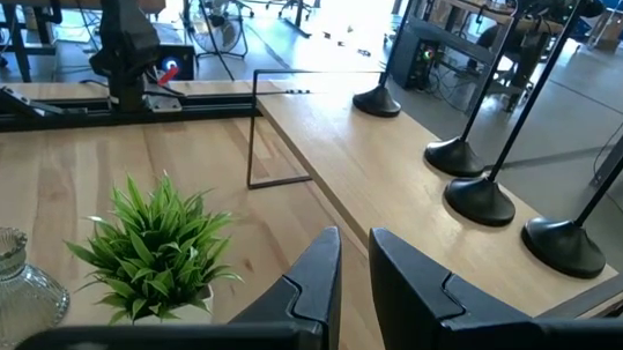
<question>From the camera, how far is the point at 365,236? No need to be exact.</question>
<answer>31 centimeters.</answer>
<question>Could you tell me how far apart the plant at 161,246 and the point at 160,161 really are? No need to be exact.</question>
<answer>35 centimeters.</answer>
<question>Camera-to-plant at 161,246 range? No need to be exact.</question>
<answer>28 centimeters.</answer>
<question>does the point at 162,34 sit further than 100 centimeters away from the lens
(Y/N)</question>
<answer>Y.</answer>
<question>How much distance separates the camera from the point at 334,315? No need to be exact.</question>
<answer>7 centimeters.</answer>
<question>What's the depth of the point at 105,72 in this frame? No need to be exact.</question>
<answer>62 centimeters.</answer>
<question>Depth-wise, the point at 536,179 or the point at 160,161: which comes first?</question>
<answer>The point at 160,161.</answer>
